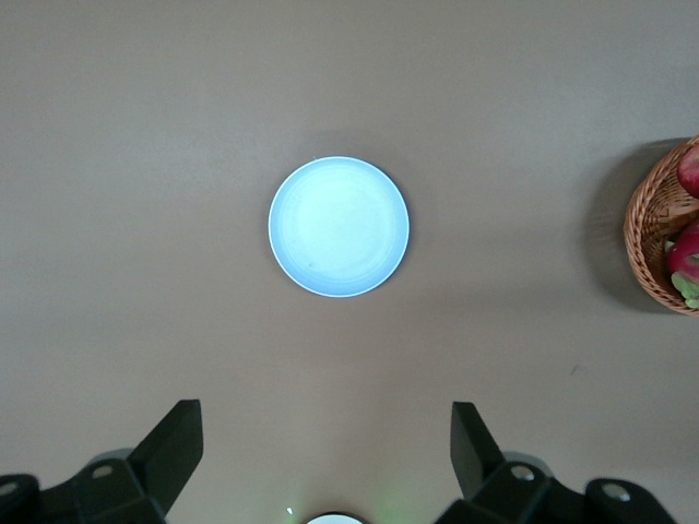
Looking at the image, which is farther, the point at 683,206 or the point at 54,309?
the point at 54,309

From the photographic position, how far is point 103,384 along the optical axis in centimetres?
67.6

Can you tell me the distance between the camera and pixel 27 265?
64.5cm

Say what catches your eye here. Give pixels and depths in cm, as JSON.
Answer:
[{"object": "light blue round plastic plate", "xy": [339, 227], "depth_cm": 61.0}]

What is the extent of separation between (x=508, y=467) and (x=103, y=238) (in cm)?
67.6

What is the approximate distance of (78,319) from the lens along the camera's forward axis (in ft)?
2.158

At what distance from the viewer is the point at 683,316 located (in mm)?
623

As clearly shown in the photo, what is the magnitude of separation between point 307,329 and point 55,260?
400mm

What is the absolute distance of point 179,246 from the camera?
63.1 cm

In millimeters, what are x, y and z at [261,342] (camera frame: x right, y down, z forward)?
(-141, 117, 654)

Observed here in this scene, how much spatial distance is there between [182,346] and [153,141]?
1.020 ft

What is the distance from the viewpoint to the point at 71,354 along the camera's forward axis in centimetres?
66.9

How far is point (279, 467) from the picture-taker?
69.2 cm

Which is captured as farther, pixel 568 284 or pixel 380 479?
pixel 380 479

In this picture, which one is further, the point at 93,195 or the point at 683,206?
the point at 93,195

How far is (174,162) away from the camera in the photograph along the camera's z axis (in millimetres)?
609

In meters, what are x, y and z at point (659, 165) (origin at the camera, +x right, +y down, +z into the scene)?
(0.381, -0.126, 0.521)

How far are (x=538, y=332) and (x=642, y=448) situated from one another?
0.259m
